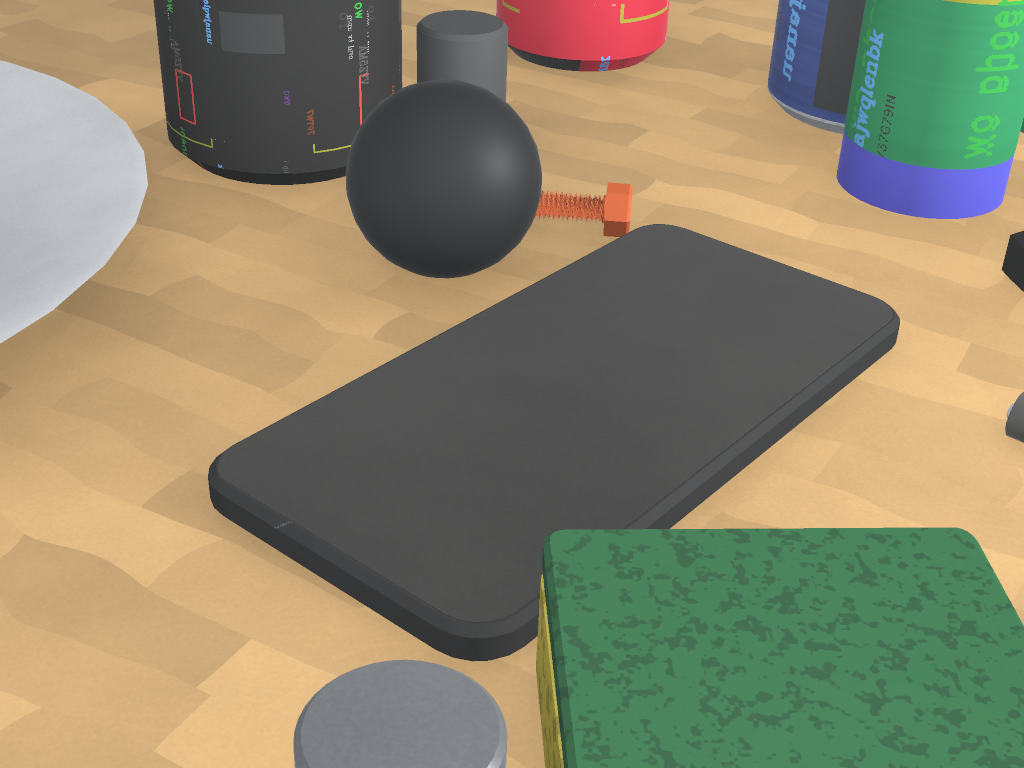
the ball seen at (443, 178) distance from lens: 12.3 inches
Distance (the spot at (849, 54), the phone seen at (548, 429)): 8.2 inches
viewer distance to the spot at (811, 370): 11.6 inches
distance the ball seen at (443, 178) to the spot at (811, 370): 3.7 inches
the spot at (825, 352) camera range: 11.9 inches
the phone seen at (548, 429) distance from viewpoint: 10.7 inches
